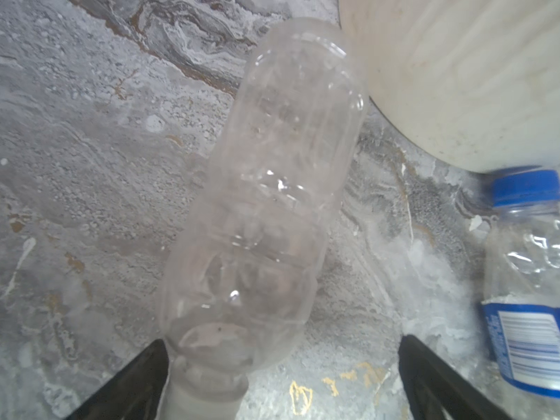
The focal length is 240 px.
the blue-capped bottle @ [554, 293] left/right of gripper: Right
fingertips to the blue-capped bottle @ [554, 293] along approach axis: 3.6 cm
